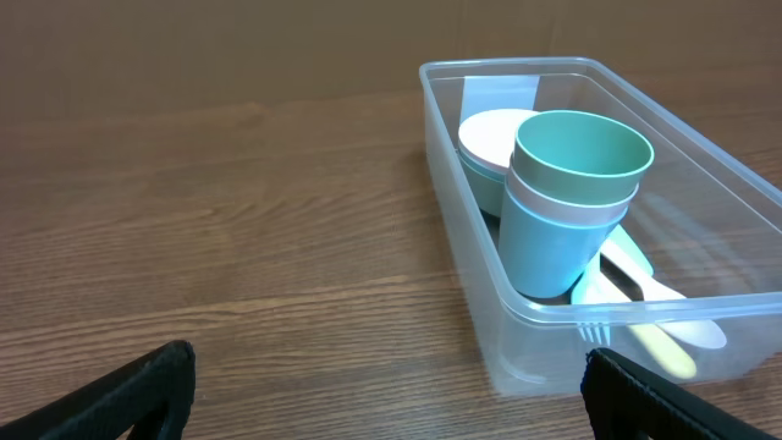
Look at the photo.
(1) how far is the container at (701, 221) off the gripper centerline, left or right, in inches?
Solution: right by 9.0 in
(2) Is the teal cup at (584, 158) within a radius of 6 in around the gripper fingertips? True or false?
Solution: false
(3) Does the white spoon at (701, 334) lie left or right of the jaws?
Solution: right
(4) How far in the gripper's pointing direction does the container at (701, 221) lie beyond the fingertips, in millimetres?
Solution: about 189 mm
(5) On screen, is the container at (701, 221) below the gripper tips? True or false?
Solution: false
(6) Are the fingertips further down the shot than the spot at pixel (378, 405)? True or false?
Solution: false
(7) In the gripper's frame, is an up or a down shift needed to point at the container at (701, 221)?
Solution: down
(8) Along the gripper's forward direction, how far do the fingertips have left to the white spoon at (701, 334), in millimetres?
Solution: about 76 mm
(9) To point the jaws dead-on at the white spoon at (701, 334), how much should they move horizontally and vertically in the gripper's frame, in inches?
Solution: right by 5.9 in / down by 2.4 in
